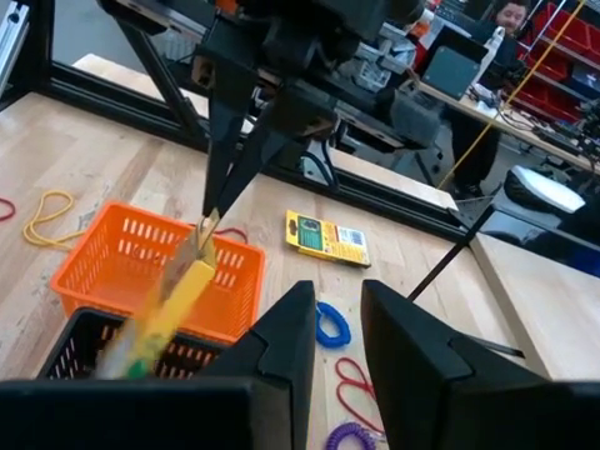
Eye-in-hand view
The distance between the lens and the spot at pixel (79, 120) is 53.7 cm.
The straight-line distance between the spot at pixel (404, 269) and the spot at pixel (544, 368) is 29.8 cm.
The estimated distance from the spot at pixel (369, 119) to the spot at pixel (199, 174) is 39.3 cm.
